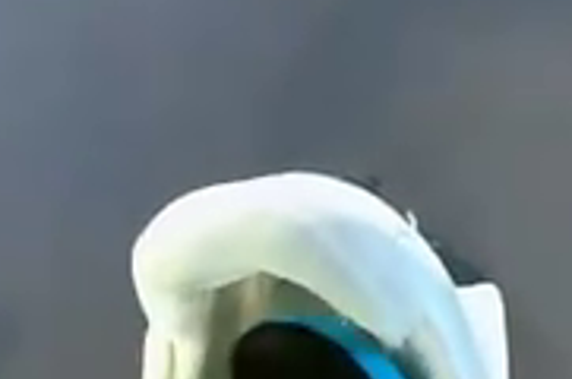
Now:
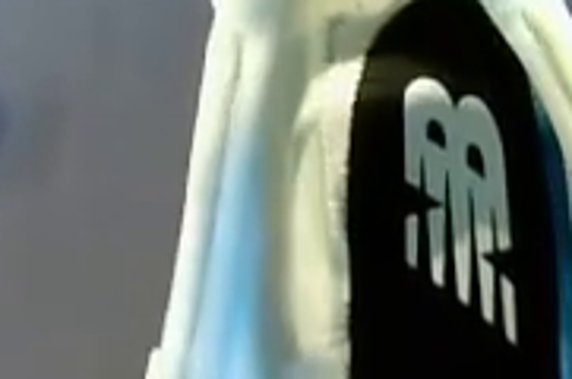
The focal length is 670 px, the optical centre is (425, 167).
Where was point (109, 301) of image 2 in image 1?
out of view
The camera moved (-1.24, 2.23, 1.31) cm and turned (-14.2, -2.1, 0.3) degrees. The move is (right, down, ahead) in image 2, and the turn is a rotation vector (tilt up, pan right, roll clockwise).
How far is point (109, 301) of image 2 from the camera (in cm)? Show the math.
Same point in image 1: out of view, so can't triangulate
Depth by eye ≈ 19.9 cm
